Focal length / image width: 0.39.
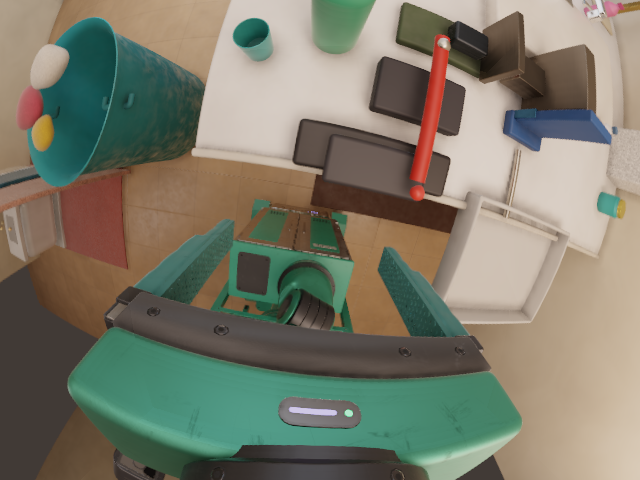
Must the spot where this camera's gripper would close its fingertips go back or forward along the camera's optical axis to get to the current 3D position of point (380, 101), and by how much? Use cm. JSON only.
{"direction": "forward", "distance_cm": 20.5}

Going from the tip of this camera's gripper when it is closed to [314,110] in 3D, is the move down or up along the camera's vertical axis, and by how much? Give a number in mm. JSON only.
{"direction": "up", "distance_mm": 272}

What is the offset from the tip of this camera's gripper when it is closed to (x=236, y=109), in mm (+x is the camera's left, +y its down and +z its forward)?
(167, -281, 245)

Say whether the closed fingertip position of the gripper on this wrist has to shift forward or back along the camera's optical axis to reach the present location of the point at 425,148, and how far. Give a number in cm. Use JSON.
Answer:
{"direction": "forward", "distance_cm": 17.7}

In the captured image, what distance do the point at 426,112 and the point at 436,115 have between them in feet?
0.061

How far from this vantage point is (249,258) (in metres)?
0.758

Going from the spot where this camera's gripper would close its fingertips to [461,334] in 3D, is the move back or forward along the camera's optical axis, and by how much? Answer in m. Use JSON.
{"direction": "back", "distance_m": 0.107}

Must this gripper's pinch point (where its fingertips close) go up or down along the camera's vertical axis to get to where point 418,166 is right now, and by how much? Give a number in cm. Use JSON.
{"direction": "up", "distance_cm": 13.5}

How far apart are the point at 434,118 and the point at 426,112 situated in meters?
0.018

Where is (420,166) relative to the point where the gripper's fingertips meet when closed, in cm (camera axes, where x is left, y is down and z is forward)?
(-18.6, -13.5, 18.9)

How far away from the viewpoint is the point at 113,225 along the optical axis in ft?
4.784

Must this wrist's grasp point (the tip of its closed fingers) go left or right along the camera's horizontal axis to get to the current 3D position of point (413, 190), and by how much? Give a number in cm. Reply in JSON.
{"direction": "right", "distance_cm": 17.2}

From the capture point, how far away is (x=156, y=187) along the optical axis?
4.607 feet

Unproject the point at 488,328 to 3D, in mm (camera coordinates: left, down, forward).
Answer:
(-1149, 603, 1338)

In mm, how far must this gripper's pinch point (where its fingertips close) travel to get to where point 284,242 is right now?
618

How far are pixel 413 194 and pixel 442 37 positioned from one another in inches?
12.51

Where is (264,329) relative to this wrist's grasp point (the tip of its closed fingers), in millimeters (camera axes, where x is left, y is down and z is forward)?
(7, 22, -136)

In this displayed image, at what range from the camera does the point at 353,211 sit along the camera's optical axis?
149.5 centimetres

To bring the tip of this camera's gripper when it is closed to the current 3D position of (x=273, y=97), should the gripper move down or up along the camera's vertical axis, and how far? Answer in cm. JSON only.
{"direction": "up", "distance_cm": 30.1}

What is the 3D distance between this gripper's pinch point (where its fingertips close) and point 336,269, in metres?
0.583
